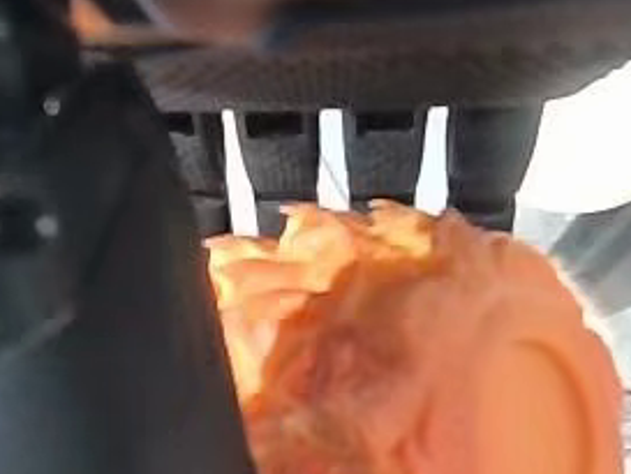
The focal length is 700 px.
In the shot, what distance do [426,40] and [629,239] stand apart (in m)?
0.340

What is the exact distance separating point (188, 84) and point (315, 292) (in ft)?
0.131

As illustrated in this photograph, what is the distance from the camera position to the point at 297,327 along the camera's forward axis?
0.338 ft

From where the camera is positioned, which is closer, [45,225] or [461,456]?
[45,225]

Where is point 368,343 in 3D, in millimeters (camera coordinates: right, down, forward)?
(7, 15, 97)

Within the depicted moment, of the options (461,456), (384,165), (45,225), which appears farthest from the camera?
(384,165)

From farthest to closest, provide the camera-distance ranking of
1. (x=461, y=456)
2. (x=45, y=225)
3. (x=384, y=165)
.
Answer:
(x=384, y=165) > (x=461, y=456) > (x=45, y=225)

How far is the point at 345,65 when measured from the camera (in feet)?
0.242

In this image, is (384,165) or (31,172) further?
(384,165)

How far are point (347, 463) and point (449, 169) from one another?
0.191 feet

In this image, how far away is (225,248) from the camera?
4.91 inches

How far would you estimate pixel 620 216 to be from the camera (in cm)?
36.4

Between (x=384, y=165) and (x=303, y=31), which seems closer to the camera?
(x=303, y=31)

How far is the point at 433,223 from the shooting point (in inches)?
4.38

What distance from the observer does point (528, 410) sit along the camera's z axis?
10.1cm

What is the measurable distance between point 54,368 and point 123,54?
0.089 ft

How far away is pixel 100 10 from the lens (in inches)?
2.17

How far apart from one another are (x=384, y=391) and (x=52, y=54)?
2.30 inches

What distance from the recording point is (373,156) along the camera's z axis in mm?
126

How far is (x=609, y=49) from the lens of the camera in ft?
0.227

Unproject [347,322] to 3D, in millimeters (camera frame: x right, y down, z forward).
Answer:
(4, 12, 100)

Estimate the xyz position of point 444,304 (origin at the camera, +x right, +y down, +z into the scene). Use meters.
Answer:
(0.018, 0.010, 0.099)

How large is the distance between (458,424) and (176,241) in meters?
0.052
